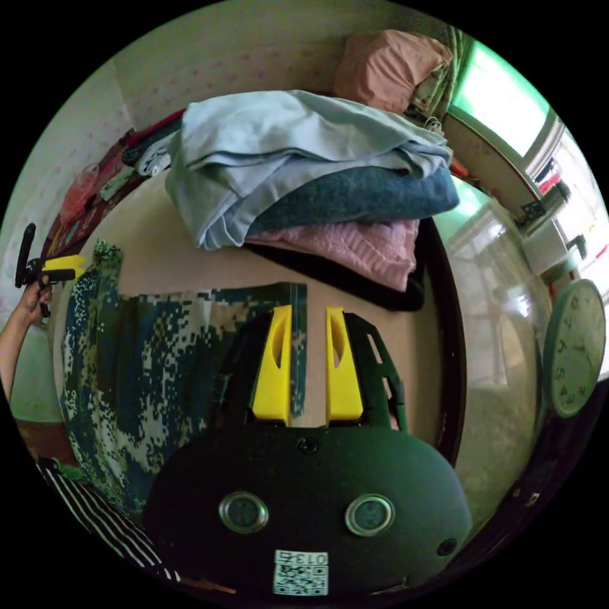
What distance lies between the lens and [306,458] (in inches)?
1.61

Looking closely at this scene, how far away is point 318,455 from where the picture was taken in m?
0.04

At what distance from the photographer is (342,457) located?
0.04m
